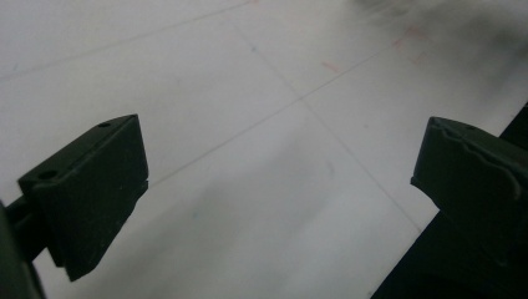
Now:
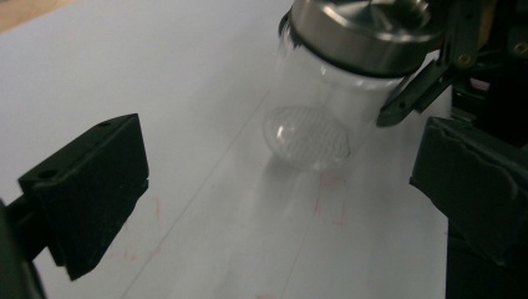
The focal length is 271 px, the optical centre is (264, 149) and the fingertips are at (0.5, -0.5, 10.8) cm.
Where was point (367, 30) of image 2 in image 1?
out of view
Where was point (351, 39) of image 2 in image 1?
out of view
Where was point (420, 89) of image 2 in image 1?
out of view
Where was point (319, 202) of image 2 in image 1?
[400, 41]
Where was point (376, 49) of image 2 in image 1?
out of view
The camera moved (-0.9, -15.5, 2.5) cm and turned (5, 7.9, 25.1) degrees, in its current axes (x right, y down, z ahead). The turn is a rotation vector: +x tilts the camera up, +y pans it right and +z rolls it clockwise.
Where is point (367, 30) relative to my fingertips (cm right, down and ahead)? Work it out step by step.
In image 1: out of view, so can't triangulate
Estimated depth: about 12.5 cm
Right of the camera = (x - centre x) * depth / focal length = (367 - 264) * 12.5 / 271 = 4.8 cm
Down from the camera = (y - centre y) * depth / focal length = (30 - 149) * 12.5 / 271 = -5.5 cm
Offset = (right, down, depth) - fingertips = (4.8, -5.5, 12.5) - (0.5, -0.5, 10.8) = (4.3, -5.0, 1.7) cm
Between the fingers? no
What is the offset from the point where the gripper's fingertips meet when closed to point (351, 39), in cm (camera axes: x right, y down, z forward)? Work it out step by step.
In image 1: out of view, so can't triangulate
Estimated depth: about 12.9 cm
Right of the camera = (x - centre x) * depth / focal length = (351 - 264) * 12.9 / 271 = 4.1 cm
Down from the camera = (y - centre y) * depth / focal length = (39 - 149) * 12.9 / 271 = -5.2 cm
Offset = (right, down, depth) - fingertips = (4.1, -5.2, 12.9) - (0.5, -0.5, 10.8) = (3.6, -4.7, 2.1) cm
Between the fingers? no
